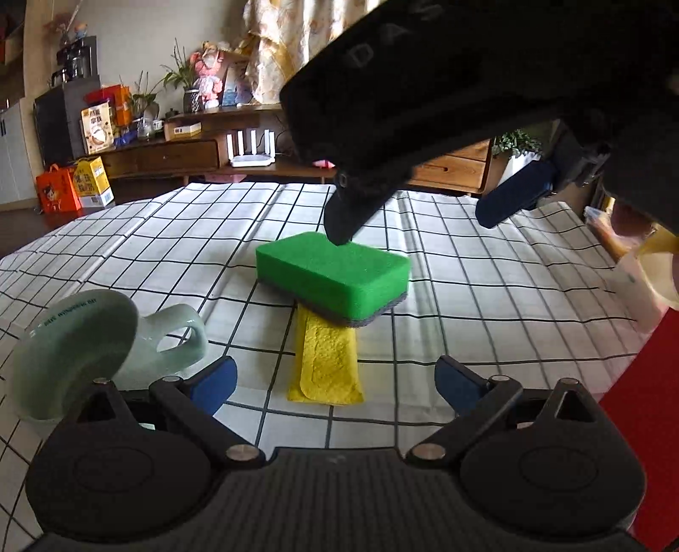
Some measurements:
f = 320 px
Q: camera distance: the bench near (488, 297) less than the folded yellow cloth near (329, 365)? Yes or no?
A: no
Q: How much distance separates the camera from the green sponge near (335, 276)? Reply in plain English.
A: In this image, the depth of the green sponge near (335, 276) is roughly 7.6 inches.
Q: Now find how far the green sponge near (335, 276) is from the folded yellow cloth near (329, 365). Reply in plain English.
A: The distance separating the folded yellow cloth near (329, 365) and the green sponge near (335, 276) is roughly 2.1 inches.
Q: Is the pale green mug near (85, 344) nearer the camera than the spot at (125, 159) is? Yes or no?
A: yes
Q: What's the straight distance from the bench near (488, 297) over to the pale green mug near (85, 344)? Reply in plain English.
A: The estimated distance from the pale green mug near (85, 344) to the bench near (488, 297) is 11.6 inches.
